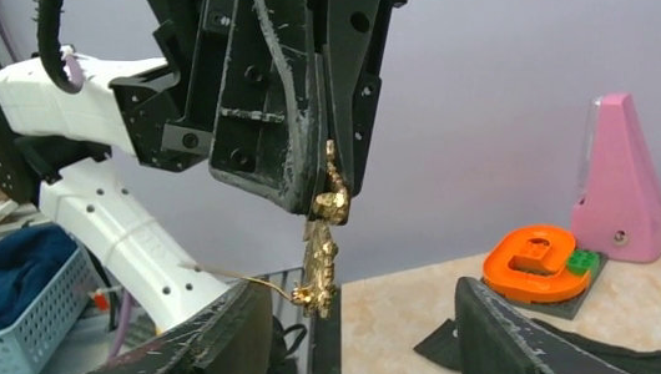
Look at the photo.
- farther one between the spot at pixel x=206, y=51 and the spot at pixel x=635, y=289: The spot at pixel x=635, y=289
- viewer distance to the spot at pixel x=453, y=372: 556 mm
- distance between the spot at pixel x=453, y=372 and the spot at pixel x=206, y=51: 460 mm
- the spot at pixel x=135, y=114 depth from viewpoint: 336 mm
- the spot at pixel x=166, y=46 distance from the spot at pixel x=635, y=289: 563 mm
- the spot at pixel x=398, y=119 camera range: 734 mm
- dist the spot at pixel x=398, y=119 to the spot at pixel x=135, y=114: 453 mm
